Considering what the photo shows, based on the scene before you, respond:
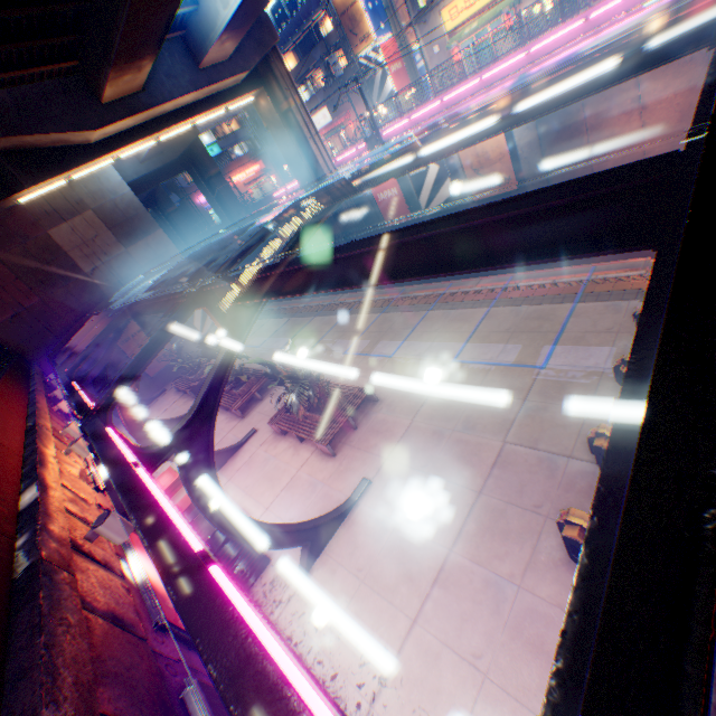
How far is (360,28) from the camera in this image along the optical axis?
31547mm

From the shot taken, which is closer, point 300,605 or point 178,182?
point 300,605

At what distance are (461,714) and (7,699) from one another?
6408 millimetres

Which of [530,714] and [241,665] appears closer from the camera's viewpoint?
[241,665]

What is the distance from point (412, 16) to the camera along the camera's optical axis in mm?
26875

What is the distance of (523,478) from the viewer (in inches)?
322

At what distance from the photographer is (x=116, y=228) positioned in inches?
981

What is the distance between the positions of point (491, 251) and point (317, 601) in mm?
8675

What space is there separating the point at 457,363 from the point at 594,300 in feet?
15.8

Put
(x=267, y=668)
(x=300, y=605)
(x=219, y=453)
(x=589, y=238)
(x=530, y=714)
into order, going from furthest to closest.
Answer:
1. (x=219, y=453)
2. (x=300, y=605)
3. (x=530, y=714)
4. (x=589, y=238)
5. (x=267, y=668)

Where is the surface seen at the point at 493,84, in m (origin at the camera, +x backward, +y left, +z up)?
(-17.69, -6.72, 13.51)

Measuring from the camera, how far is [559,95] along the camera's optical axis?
13.8 ft

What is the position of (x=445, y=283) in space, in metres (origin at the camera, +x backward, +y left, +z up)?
(-17.88, -4.38, 3.71)

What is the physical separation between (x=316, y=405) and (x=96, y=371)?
12.4 meters

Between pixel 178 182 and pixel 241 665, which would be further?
pixel 178 182

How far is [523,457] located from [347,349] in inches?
403

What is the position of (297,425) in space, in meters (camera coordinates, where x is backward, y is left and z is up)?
(-13.19, 2.25, -2.49)

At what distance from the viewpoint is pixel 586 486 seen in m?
7.41

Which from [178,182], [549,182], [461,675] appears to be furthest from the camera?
[178,182]

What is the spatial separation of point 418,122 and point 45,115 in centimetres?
1802

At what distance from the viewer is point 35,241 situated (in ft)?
72.7

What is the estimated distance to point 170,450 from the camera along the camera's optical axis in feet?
22.0

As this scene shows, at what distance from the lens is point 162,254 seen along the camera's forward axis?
1059 inches
